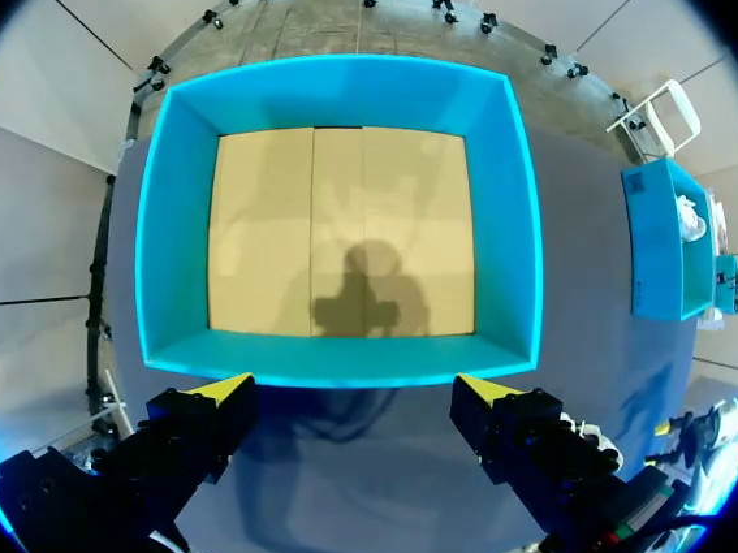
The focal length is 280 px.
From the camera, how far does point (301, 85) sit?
0.241 metres

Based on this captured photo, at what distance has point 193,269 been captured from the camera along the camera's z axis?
0.291 metres

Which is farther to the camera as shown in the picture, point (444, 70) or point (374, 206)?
point (374, 206)

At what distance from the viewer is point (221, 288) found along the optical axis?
0.326 m

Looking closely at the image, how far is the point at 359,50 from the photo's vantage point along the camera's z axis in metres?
1.105

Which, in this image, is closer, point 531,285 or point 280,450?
point 531,285

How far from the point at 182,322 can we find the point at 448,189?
0.370 meters

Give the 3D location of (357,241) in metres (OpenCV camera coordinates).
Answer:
(-0.014, -0.043, 0.336)

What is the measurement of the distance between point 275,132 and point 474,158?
0.272 meters

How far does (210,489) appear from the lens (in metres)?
0.327

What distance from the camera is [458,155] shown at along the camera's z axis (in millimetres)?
343

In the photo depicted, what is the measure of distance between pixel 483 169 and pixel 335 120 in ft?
0.654

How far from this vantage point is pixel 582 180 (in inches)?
14.39

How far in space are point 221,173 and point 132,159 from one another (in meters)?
0.219

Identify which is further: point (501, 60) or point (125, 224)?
point (501, 60)

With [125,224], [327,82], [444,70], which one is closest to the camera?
[444,70]

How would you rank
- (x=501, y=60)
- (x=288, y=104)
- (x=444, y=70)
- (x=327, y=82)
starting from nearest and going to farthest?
(x=444, y=70) < (x=327, y=82) < (x=288, y=104) < (x=501, y=60)

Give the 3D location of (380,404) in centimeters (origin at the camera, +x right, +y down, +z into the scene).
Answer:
(1.7, 17.2, 34.4)

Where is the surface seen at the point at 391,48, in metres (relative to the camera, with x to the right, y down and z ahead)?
(0.138, -1.232, 1.113)

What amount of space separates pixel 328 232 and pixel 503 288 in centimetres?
21.5

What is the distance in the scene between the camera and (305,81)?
9.21 inches

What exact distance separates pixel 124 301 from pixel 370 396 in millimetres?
422

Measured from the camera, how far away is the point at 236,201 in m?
0.326
